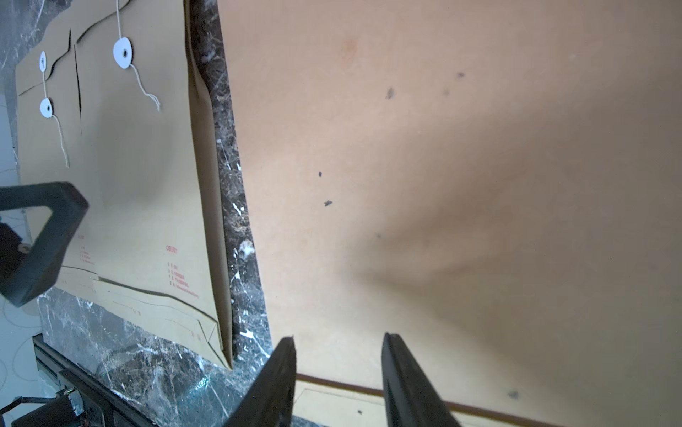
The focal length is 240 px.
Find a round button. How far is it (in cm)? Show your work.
Location: (122, 46)
Edges: (119, 39), (126, 67)
Size in the image = sqrt((126 - 119)**2 + (67 - 39)**2) = 29 px
Real size ~ 2.6 cm
Depth = focal length * real size / size in the image = 240 * 2.6 / 29 = 21.5 cm
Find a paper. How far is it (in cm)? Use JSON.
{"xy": [479, 126], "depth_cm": 9.5}
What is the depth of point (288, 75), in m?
0.135
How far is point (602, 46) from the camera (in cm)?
7.7
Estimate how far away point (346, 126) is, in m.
0.122
